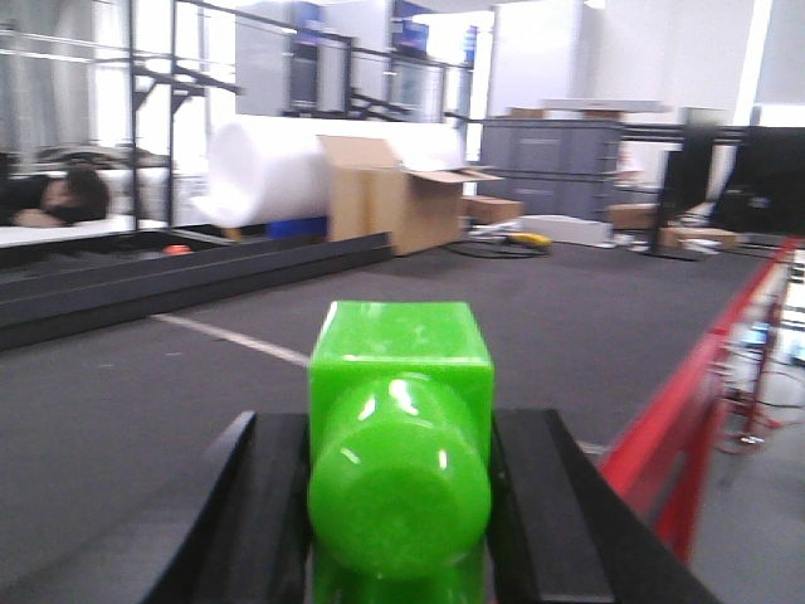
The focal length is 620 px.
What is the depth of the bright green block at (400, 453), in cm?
10.1
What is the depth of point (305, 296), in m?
1.37
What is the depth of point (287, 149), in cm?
191.2
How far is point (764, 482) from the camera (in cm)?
215.5
